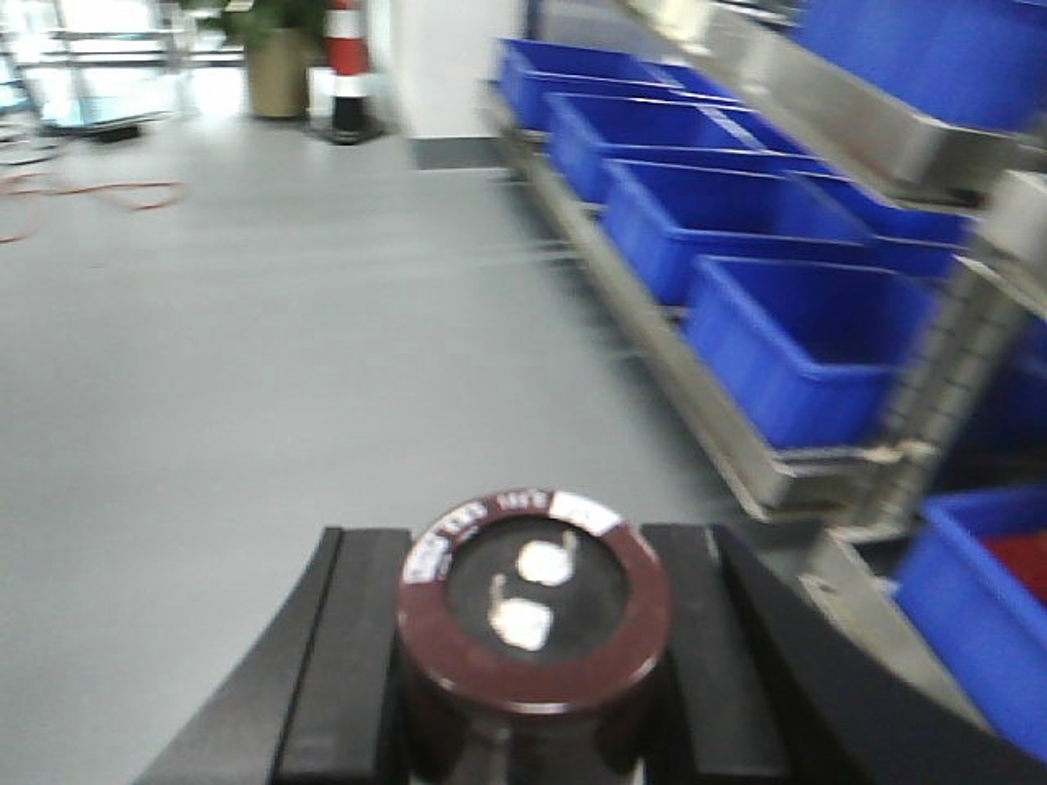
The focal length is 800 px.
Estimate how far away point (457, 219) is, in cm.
204.0
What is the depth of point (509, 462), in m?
1.532
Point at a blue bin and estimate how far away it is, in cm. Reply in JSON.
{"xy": [820, 326], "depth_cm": 179.1}
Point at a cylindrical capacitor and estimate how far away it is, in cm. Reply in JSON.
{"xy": [532, 617], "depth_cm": 8.7}
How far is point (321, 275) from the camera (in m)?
1.941
